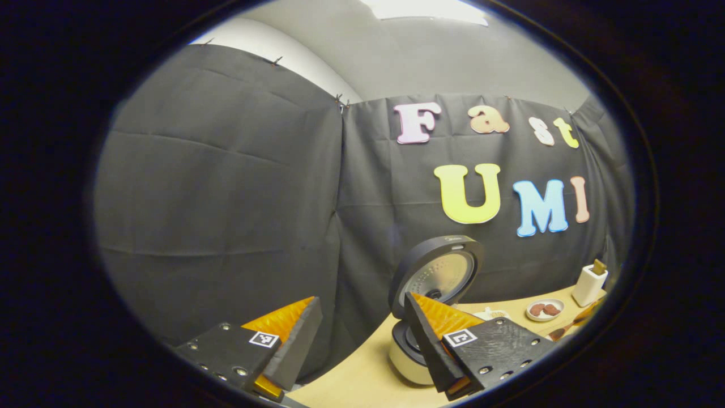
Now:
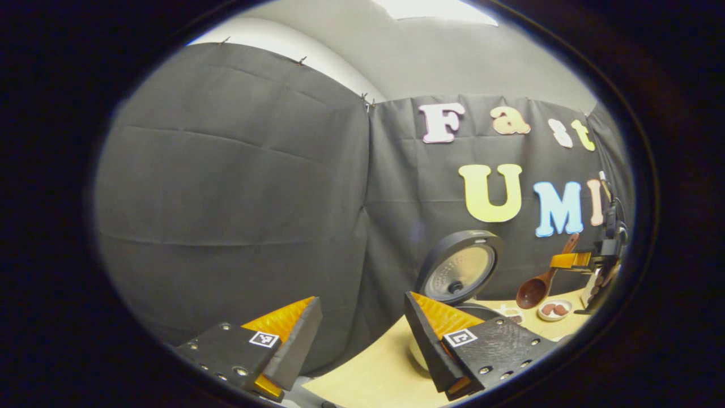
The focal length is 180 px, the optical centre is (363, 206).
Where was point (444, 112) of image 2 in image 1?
[420, 112]
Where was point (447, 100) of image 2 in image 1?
[423, 100]
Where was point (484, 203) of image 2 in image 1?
[461, 204]
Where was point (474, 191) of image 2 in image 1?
[451, 192]
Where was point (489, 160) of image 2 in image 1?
[465, 159]
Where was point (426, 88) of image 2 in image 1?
[404, 88]
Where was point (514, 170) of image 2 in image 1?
[492, 170]
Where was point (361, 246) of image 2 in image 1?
[334, 252]
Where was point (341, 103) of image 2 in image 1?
[314, 104]
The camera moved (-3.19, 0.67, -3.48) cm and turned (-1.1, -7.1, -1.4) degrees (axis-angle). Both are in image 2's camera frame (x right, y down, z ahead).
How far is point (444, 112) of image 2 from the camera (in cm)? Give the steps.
Match in image 1: (420, 112)
Lens distortion: too large to triangulate
Estimated depth ≈ 96.5 cm
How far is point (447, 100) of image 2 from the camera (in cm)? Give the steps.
Match in image 1: (423, 100)
Lens distortion: too large to triangulate
Estimated depth ≈ 95.6 cm
